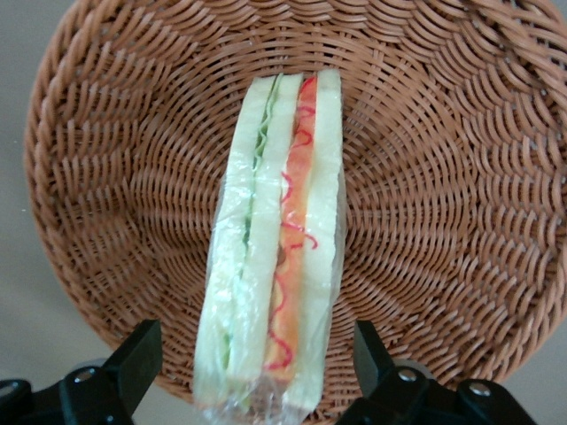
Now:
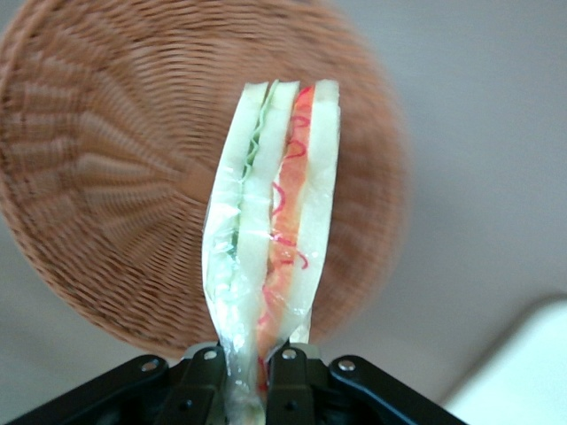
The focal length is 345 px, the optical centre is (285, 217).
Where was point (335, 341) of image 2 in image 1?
hidden
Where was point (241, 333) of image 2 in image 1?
moved
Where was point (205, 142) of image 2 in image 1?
hidden
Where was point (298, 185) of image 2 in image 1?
moved
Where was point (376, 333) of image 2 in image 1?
hidden
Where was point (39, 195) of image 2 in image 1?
[88, 219]
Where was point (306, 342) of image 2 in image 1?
moved
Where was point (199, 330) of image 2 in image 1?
hidden
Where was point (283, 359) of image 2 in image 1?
on the gripper
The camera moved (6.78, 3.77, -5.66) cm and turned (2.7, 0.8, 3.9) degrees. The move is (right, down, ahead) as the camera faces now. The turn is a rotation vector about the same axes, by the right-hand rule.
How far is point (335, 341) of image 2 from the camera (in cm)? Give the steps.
Match in image 1: hidden, so can't triangulate
Depth: about 33.3 cm
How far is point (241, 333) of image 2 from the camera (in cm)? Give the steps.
Match in image 1: it moved, so can't triangulate
Depth: about 12.3 cm
